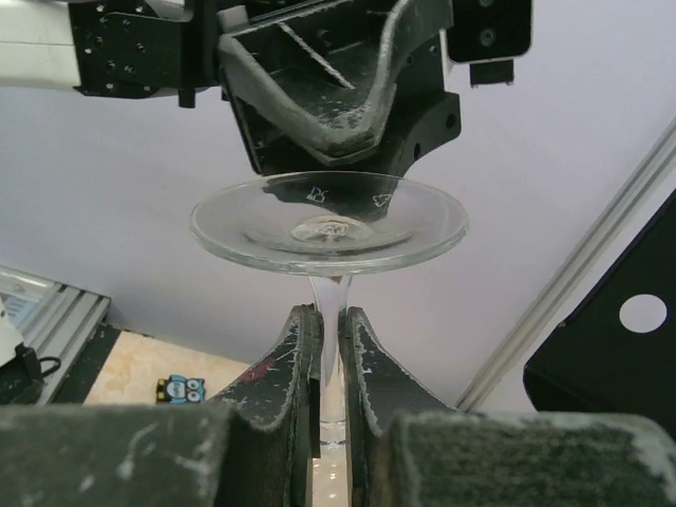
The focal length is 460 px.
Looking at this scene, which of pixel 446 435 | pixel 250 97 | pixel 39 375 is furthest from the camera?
pixel 39 375

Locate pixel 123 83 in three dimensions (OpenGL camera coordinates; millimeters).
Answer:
(-126, 100, -269)

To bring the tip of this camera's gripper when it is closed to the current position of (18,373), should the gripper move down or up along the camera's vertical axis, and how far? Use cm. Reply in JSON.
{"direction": "down", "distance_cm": 10.1}

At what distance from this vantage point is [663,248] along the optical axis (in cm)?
22.3

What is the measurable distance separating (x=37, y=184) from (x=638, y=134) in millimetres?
911

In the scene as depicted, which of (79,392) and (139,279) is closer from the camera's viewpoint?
(79,392)

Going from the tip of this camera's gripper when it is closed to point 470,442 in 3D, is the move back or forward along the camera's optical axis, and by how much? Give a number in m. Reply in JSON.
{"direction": "back", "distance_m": 0.117}

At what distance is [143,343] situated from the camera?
740 millimetres

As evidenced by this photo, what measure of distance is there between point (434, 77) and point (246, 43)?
9.0cm

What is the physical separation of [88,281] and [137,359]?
0.553 feet

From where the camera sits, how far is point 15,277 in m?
0.736

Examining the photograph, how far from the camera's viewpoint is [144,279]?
771mm

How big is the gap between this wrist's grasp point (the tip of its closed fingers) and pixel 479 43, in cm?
16.9

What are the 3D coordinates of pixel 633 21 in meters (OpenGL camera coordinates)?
(0.401, 0.315, -0.609)

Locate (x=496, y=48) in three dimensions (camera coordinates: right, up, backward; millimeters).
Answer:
(81, 104, -230)

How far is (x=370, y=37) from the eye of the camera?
179 millimetres

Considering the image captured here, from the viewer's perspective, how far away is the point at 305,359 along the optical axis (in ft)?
0.328

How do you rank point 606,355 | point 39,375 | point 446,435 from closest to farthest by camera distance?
1. point 446,435
2. point 606,355
3. point 39,375

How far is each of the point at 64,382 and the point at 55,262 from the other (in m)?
0.216

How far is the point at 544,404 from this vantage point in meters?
0.249

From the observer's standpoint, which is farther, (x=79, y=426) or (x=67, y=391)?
(x=67, y=391)

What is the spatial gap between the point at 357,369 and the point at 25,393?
52.2 centimetres

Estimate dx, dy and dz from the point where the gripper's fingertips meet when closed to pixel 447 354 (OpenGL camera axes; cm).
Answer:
(21.8, -17.8, -75.1)

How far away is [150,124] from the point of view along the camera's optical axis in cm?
64.4

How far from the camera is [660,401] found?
242mm

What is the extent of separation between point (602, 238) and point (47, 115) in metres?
0.875

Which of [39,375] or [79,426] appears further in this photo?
[39,375]
